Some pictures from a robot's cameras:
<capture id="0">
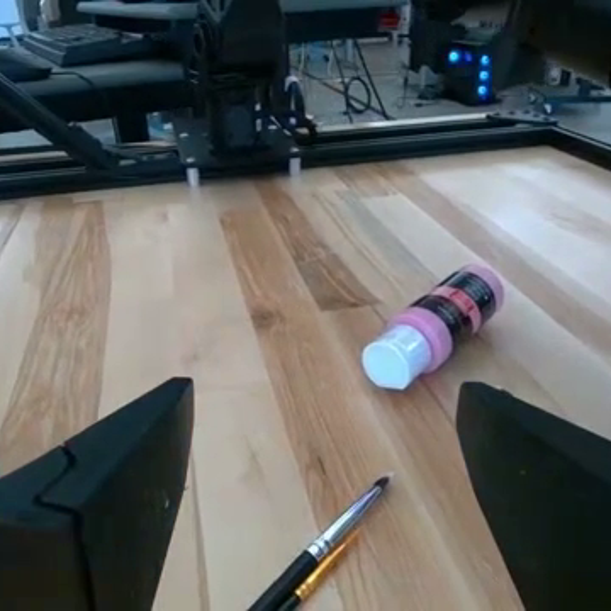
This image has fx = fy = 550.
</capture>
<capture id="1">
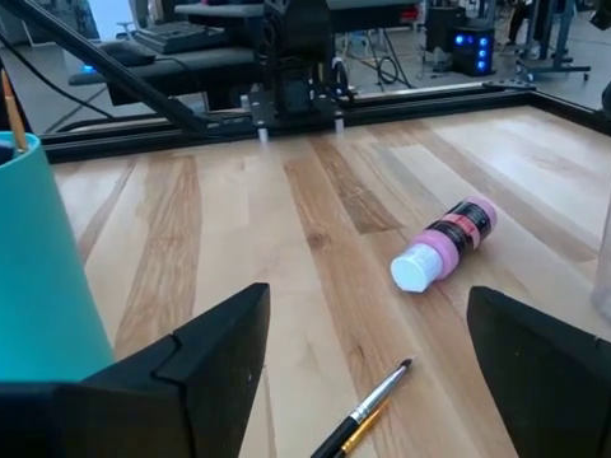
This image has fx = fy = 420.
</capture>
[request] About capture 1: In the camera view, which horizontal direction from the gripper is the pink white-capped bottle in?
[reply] Right
